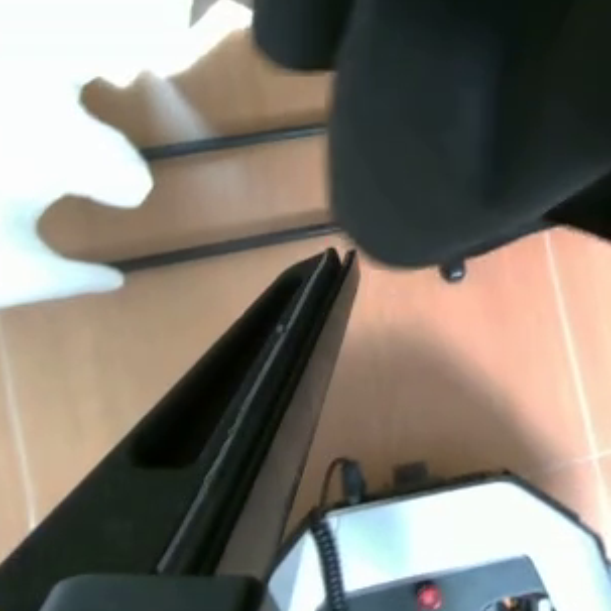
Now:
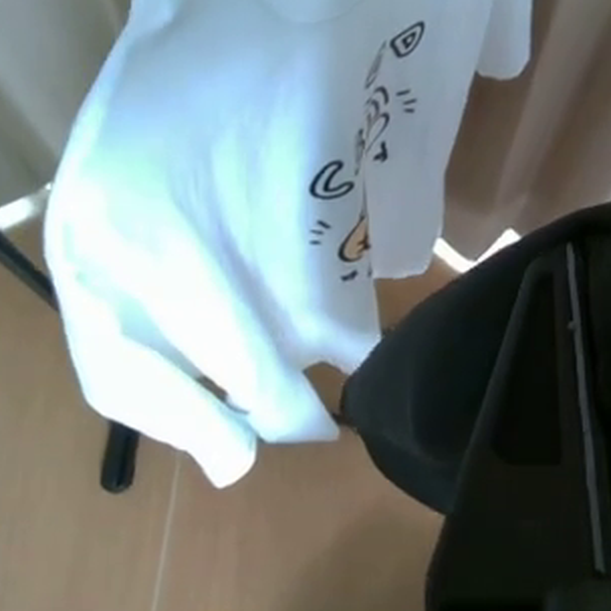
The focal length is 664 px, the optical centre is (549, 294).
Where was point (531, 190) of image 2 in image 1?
out of view
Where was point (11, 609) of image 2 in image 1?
out of view
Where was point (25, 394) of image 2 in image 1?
out of view
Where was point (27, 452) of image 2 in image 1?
out of view
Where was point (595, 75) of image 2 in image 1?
out of view
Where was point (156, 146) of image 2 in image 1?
out of view
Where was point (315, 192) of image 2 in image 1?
out of view
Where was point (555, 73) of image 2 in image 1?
out of view
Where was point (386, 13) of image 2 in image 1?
out of view
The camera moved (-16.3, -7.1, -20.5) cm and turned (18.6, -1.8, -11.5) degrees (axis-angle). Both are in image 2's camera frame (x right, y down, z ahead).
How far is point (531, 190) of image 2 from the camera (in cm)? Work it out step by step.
Match in image 1: out of view, so can't triangulate
Estimated depth ≈ 117.5 cm
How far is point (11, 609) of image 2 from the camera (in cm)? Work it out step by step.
Match in image 1: out of view, so can't triangulate
Estimated depth ≈ 101.3 cm
